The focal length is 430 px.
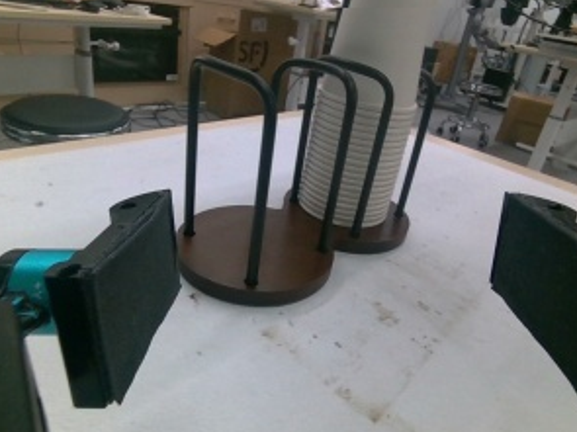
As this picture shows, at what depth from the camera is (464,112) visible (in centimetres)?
362.5

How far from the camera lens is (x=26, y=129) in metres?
1.051

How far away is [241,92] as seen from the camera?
2.665 meters

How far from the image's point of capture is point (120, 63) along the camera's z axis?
2.661 m

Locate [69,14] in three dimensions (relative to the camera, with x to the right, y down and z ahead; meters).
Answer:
(-0.713, -0.656, 1.380)

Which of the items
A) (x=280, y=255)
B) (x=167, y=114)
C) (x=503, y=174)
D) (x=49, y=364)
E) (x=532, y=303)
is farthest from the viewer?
(x=167, y=114)

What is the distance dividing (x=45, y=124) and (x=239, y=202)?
0.910m

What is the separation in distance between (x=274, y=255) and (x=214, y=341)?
7.8 cm

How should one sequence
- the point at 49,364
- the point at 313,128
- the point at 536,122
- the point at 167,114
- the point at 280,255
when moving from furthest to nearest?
1. the point at 536,122
2. the point at 167,114
3. the point at 313,128
4. the point at 280,255
5. the point at 49,364

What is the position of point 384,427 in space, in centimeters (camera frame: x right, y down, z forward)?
(4.4, 9.7, 19.4)

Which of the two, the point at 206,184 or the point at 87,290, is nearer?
the point at 87,290

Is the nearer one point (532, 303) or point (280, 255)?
point (532, 303)

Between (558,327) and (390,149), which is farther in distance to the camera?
(390,149)

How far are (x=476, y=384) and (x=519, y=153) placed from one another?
11.142 feet

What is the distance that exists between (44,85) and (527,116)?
3.250 m

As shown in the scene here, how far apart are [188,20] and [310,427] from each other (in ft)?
9.878

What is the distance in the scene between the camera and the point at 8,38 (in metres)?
1.924

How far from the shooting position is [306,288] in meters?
0.263

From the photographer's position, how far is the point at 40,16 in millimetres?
1319

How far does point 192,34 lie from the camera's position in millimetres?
2841

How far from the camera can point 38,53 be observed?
1989 millimetres

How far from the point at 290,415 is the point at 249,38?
8.873ft

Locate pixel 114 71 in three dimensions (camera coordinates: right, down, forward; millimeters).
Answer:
(-1088, -906, 2658)
